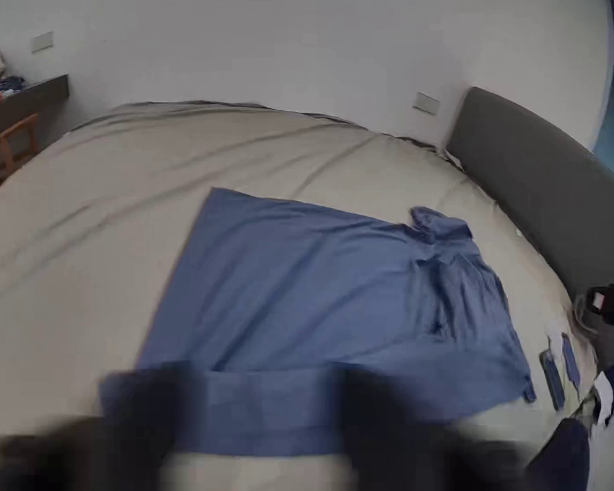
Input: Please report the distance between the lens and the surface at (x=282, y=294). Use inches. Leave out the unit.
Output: 13.3
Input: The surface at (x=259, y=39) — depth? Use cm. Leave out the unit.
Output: 89.8
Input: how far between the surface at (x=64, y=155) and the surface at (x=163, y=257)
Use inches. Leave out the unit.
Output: 24.5
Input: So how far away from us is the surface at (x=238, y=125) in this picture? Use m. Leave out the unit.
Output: 0.840
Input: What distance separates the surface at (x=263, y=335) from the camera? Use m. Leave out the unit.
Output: 0.285
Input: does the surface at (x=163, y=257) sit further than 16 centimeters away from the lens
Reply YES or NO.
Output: YES
